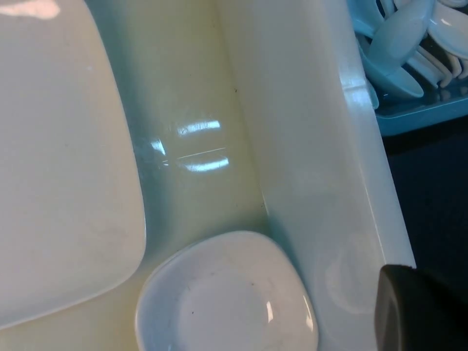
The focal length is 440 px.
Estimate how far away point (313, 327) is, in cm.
35.1
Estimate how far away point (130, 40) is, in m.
0.34
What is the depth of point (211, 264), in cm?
34.6
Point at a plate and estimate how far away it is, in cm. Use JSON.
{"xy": [224, 301], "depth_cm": 34.6}
